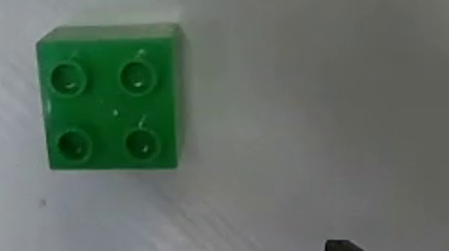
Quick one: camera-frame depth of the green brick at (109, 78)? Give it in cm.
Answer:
~16.9 centimetres.
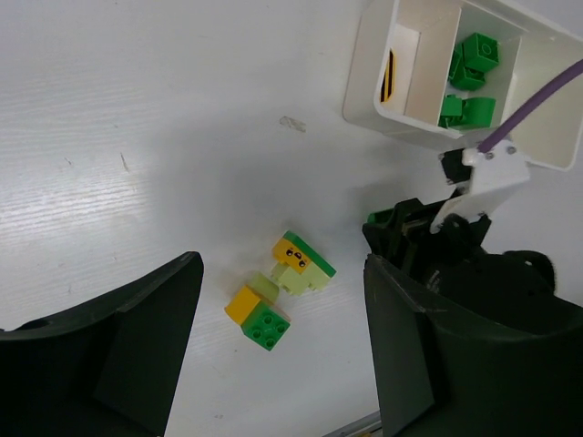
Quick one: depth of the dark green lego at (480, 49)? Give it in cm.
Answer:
~39.8 centimetres.
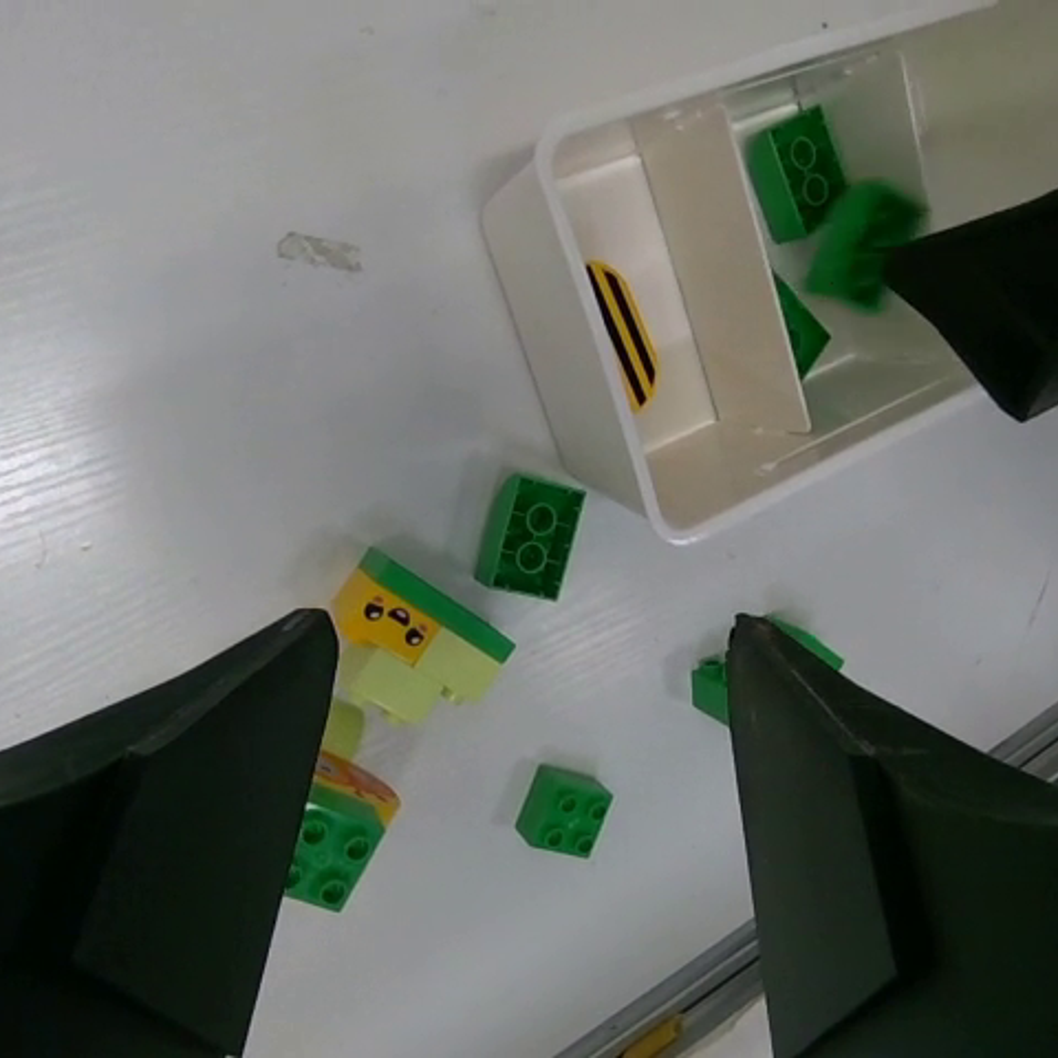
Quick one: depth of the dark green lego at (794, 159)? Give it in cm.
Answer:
~37.2 centimetres.
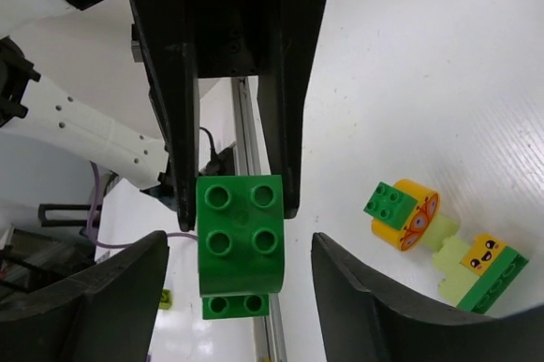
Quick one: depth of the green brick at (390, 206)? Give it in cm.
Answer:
~31.7 centimetres.
